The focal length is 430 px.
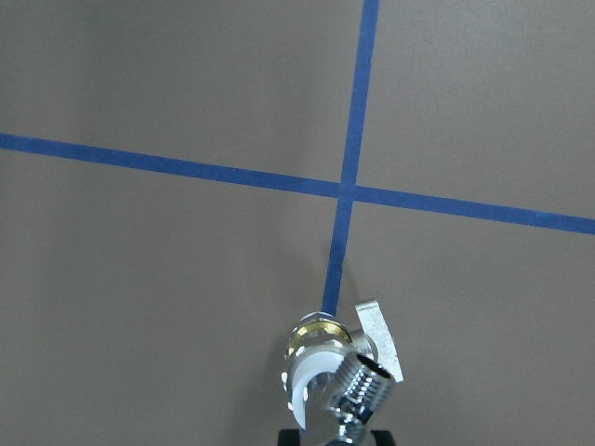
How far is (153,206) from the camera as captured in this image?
27.6 cm

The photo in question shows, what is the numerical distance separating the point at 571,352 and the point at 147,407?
27.9 centimetres

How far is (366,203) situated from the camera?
27.5 centimetres

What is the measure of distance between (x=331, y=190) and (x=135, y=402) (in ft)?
0.624

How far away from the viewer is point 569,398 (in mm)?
279

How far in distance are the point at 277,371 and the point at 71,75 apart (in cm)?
23.2

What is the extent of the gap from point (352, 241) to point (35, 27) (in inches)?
9.61

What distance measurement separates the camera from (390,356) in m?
0.227

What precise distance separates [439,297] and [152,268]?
7.33 inches

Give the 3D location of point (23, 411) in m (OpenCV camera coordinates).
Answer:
(-0.182, 0.126, 0.284)

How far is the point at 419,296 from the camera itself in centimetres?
27.7

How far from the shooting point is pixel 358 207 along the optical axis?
0.275 m

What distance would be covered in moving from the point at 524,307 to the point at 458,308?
42 millimetres

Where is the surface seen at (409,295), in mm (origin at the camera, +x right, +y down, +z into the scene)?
(72, 48, 277)

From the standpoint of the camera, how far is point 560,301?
27.6 cm

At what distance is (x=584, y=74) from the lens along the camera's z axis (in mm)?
269

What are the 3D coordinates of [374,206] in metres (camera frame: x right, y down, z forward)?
(0.049, -0.009, 0.275)

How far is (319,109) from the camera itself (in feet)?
0.892
